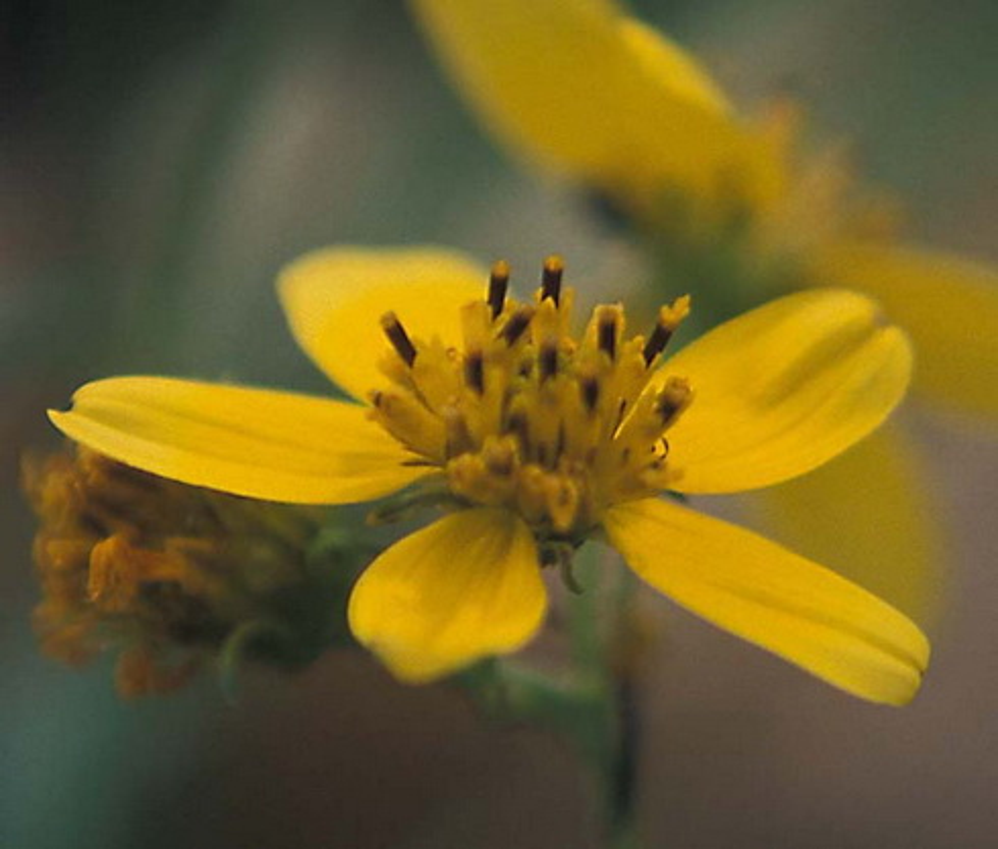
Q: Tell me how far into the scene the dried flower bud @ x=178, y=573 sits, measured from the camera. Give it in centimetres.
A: 8.2 cm
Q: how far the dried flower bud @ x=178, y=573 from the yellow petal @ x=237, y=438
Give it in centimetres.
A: 0.5 cm
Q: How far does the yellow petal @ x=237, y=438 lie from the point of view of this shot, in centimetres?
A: 8.1 cm
